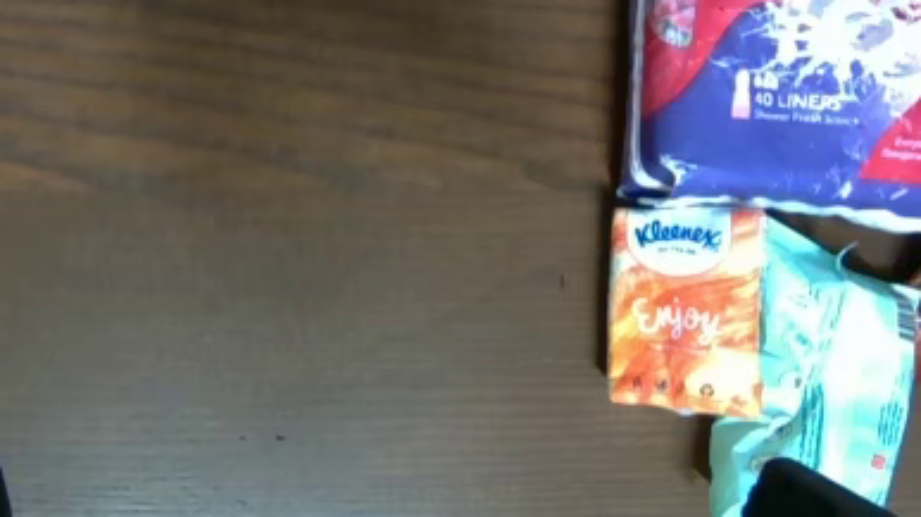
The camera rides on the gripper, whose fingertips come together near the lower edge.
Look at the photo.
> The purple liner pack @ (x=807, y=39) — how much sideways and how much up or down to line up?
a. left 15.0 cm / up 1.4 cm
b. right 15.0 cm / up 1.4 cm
b
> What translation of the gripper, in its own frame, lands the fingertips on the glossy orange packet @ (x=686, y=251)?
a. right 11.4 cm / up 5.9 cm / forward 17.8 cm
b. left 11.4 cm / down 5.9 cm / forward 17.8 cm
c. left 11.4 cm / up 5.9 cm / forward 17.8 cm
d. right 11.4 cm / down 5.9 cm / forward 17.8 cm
d
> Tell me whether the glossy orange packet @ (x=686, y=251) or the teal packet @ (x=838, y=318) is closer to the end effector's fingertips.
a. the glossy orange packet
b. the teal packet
a
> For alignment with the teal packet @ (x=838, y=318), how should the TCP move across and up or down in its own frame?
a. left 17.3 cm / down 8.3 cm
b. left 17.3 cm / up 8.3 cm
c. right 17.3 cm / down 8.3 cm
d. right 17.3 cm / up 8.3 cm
c
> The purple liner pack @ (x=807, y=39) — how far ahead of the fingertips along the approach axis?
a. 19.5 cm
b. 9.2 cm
a
